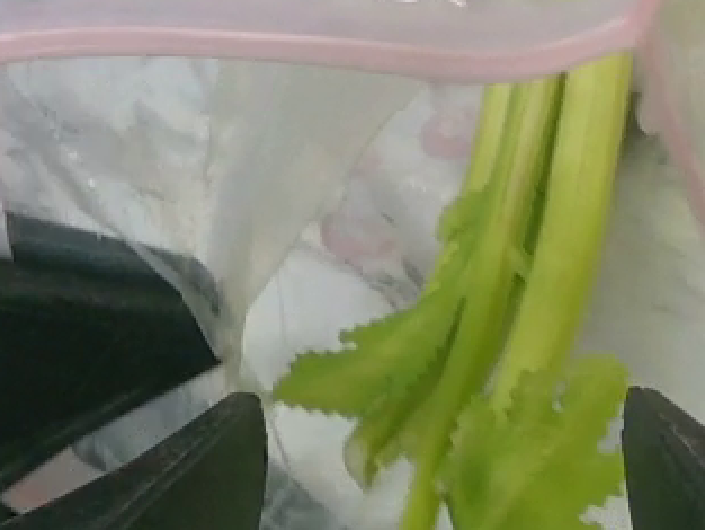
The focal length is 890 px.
[request] The spot at pixel x=530, y=472 is how far from the camera? Tell me briefly.
[reply] About 22.0 centimeters.
[request] How far from the camera would you say the spot at pixel x=440, y=177 is? Tell me briefly.
[reply] The depth is 35.1 centimeters.
[request] camera to the spot at pixel x=645, y=504 distance pls
Tell me briefly.
[reply] Approximately 12.1 centimeters.
